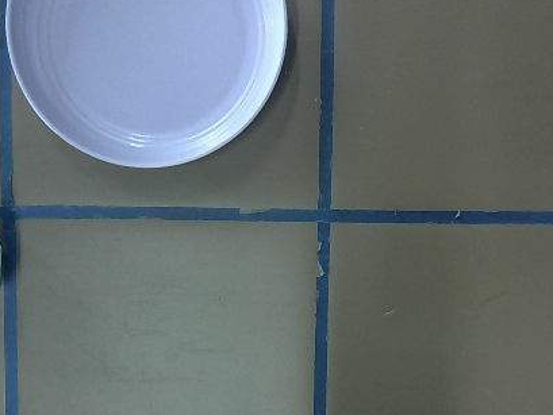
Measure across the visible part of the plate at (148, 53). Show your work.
True span ≈ 19.3 cm
Edge pixels: (11, 63), (281, 63)
Span in pixels = 281 - 11 = 270 px
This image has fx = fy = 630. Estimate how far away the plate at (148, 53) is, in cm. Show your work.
Depth = focal length * true span / span in pixels = 630 * 19.3 / 270 = 45.0 cm
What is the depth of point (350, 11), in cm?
46.5
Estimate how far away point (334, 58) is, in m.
0.468
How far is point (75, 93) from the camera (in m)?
0.464
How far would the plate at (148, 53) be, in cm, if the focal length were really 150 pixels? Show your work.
Depth = focal length * true span / span in pixels = 150 * 19.3 / 270 = 10.7 cm
